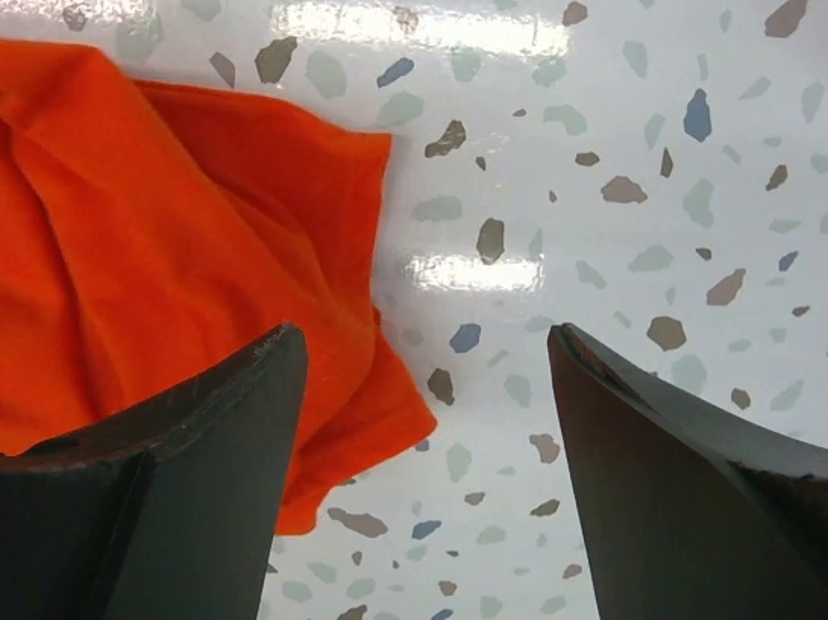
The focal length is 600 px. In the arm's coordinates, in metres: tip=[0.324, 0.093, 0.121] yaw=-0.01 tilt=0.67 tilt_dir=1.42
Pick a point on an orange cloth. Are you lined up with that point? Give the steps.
Orange cloth: pixel (134, 226)
Spot straight below the gripper: (398, 253)
Error right in the picture ≈ -0.098 m
Error up in the picture ≈ 0.017 m
Picture right, in the arm's axes = (cos(yaw), sin(yaw)) = (cos(-0.01), sin(-0.01)) = (1.000, -0.010)
Picture up, in the arm's axes = (-sin(yaw), cos(yaw)) = (0.010, 1.000)
Move = error right × picture right + error up × picture up = -0.098 × (1.000, -0.010) + 0.017 × (0.010, 1.000) = (-0.098, 0.018) m
Goal = tip + move = (0.324, 0.093) + (-0.098, 0.018) = (0.226, 0.111) m
Distance to move = √((-0.098)² + 0.018²) = 0.100 m
Lined up (within 0.02 m)? 0.100 ≥ 0.02, so no
